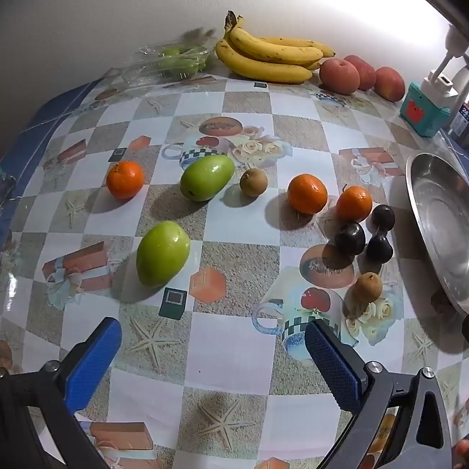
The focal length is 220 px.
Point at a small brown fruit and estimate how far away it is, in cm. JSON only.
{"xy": [254, 179], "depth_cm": 18.3}
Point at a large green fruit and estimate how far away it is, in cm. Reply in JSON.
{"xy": [164, 248], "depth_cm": 15.7}
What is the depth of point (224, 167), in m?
0.19
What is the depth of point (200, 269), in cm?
18.3
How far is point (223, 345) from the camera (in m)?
0.16
